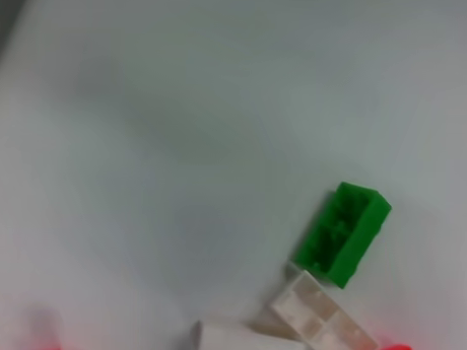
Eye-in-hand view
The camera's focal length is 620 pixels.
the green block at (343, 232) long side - 3.2 centimeters
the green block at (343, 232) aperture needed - 2.0 centimeters
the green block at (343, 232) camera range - 19.5 centimeters
